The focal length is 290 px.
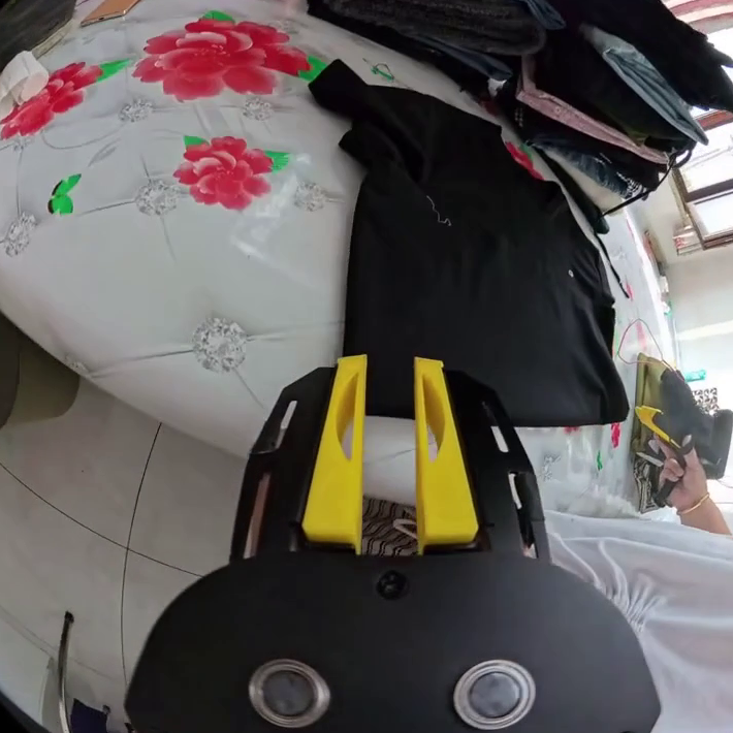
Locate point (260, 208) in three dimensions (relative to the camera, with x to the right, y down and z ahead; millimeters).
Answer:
(-101, -145, 239)

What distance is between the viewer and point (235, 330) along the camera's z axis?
0.216 metres

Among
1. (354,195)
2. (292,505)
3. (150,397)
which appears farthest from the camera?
(354,195)

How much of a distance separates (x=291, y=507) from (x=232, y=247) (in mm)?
226

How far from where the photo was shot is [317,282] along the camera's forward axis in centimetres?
25.6

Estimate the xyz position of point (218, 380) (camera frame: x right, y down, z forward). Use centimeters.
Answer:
(-11.3, 1.1, 20.8)

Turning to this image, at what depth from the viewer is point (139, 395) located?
0.181m

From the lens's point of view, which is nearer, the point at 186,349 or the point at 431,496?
the point at 431,496

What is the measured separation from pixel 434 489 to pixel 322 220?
27.3cm

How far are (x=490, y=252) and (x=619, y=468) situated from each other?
0.723 meters

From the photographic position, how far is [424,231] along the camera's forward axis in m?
0.317

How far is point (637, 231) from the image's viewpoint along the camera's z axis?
1.339m

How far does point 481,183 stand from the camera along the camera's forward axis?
1.303ft

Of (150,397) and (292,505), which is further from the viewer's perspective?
(150,397)

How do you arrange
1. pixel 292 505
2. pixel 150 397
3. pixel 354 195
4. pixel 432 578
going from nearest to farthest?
pixel 432 578 < pixel 292 505 < pixel 150 397 < pixel 354 195

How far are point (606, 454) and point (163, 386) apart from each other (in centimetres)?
82.4

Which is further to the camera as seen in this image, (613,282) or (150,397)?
(613,282)

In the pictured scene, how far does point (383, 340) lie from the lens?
0.277 meters

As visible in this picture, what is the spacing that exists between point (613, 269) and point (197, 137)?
1.163 meters

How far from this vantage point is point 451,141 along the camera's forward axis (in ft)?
1.237

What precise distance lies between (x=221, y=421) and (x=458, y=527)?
20.2 centimetres

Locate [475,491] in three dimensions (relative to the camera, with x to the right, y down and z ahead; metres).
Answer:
(0.028, 0.033, 0.069)

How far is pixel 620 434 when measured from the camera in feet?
1.943
